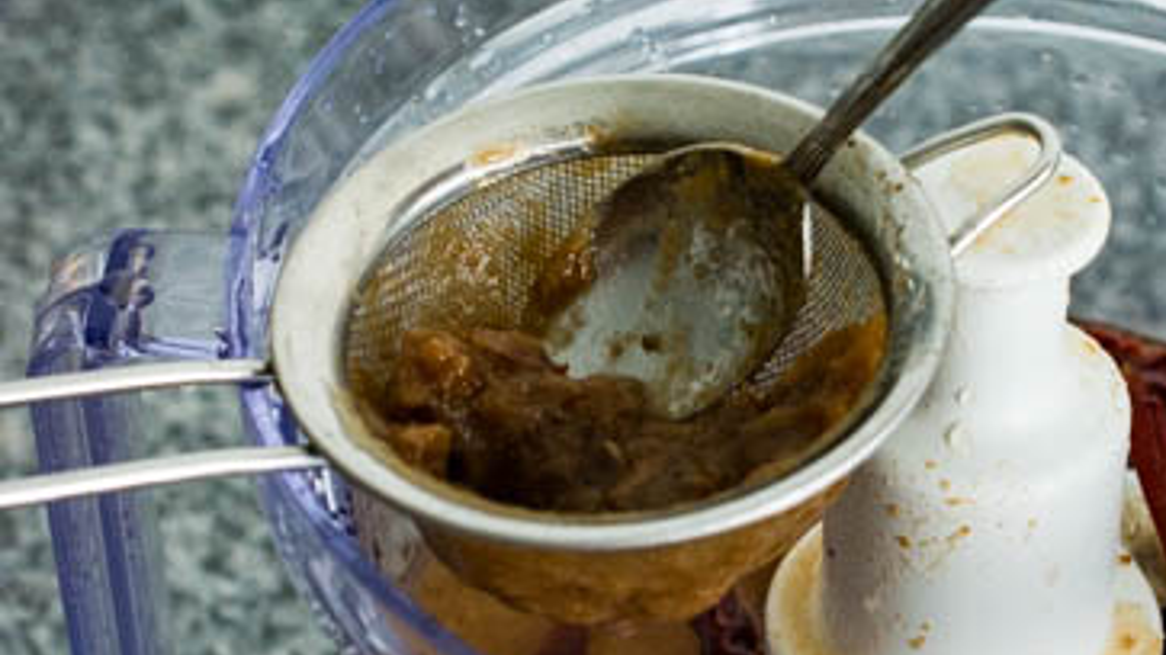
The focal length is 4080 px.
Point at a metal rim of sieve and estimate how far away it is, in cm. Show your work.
Pixel: (599, 130)
Edge pixels: (271, 329), (1042, 181)
Size in pixels = √((1042 - 271)² + (329 - 181)²) = 785 px
True size ≈ 11.4 cm
Distance = focal length × true size / size in pixels = 4080 × 11.4 / 785 = 59.3 cm
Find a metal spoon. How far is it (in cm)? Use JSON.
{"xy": [750, 213], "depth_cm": 60.9}
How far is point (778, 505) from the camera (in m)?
0.55
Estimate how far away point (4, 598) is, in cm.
82.2
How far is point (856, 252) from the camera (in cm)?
59.2
